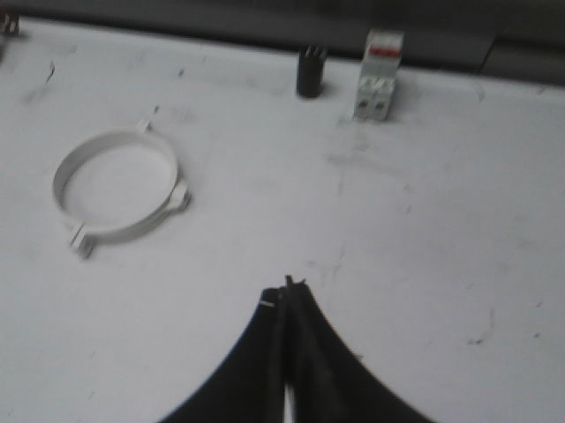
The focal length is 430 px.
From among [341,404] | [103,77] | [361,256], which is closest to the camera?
[341,404]

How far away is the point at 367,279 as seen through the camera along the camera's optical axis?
37.3cm

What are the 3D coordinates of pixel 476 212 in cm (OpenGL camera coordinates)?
(18.7, -1.1, -41.6)

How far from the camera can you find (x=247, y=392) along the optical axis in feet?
0.224

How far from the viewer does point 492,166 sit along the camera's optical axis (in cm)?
45.1

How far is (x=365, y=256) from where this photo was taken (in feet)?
1.268

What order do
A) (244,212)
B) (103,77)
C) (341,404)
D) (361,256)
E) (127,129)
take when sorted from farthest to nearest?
(103,77)
(127,129)
(244,212)
(361,256)
(341,404)

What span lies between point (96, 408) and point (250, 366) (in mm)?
293

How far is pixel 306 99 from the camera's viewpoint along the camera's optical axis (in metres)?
0.507

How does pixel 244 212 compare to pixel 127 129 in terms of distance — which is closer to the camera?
pixel 244 212

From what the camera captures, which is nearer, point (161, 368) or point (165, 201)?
point (161, 368)

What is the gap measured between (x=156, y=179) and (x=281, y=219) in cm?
13.4

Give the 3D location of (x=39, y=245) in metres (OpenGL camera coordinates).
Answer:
(-0.215, -0.039, -0.392)

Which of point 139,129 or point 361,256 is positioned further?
point 139,129

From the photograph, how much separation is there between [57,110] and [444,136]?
16.98 inches

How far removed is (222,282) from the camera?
0.372 m

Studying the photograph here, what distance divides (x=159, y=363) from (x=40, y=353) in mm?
92

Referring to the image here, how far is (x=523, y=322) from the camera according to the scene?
1.157ft

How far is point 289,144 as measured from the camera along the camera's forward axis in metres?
0.467

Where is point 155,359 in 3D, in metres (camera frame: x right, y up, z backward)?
(-0.094, -0.120, -0.333)

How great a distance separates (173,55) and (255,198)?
0.817ft

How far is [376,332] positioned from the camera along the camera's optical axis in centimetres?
34.6

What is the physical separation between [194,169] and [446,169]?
25.8 centimetres
